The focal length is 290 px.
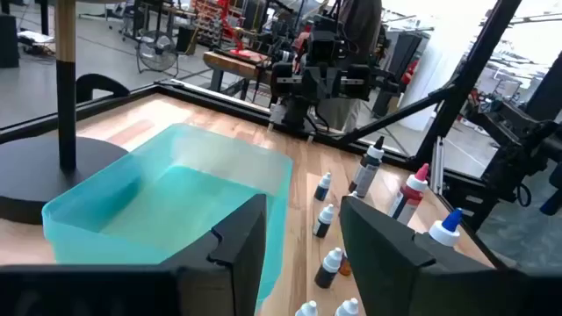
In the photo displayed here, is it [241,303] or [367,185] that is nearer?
[241,303]

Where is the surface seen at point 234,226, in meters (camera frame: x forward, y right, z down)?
(0.078, -0.013, 0.018)

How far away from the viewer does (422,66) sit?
356.7 cm

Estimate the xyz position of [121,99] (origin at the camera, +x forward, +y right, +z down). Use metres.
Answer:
(0.614, -0.352, -0.133)

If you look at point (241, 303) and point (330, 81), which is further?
point (330, 81)

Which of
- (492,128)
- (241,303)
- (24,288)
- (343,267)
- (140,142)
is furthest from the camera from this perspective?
(492,128)

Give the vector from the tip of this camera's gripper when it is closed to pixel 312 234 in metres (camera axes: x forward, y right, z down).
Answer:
(0.291, 0.031, 0.085)

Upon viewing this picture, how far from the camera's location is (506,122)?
29.95 inches

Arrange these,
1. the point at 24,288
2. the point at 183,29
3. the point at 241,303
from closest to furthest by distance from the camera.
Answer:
the point at 24,288 → the point at 241,303 → the point at 183,29

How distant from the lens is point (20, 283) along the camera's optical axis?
1.35 inches

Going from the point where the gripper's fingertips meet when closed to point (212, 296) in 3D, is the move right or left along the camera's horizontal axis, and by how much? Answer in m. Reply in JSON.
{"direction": "left", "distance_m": 0.021}

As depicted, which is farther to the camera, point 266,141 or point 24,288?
point 266,141

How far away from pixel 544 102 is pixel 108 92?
3.423 ft

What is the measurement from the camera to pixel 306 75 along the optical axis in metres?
0.54

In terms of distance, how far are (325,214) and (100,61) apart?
3274 mm

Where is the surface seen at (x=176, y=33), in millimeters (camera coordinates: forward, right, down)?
(3336, -1266, -1500)

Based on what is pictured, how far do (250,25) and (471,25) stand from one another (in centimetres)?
270.2

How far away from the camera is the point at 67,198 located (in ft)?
0.76

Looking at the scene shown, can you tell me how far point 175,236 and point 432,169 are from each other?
26.16 inches

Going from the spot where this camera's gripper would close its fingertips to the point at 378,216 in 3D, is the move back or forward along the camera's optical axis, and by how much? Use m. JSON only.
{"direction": "back", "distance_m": 0.024}

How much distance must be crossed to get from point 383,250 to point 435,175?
0.74 m

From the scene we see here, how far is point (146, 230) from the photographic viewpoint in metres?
0.31

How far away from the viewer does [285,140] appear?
708 mm

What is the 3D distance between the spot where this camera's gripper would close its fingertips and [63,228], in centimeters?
20.4

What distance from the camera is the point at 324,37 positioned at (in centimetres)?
52.3

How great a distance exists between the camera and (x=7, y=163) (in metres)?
0.30

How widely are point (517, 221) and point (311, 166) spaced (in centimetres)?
75.7
